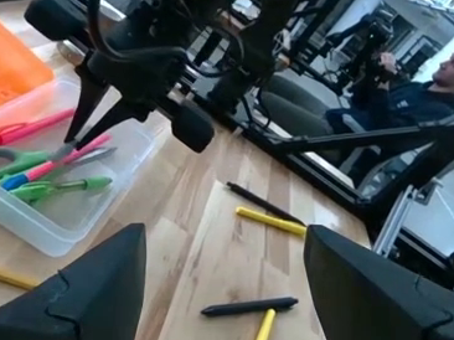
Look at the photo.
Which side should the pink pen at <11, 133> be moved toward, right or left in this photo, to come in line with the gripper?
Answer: right
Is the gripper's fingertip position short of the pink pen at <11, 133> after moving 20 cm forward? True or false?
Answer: true
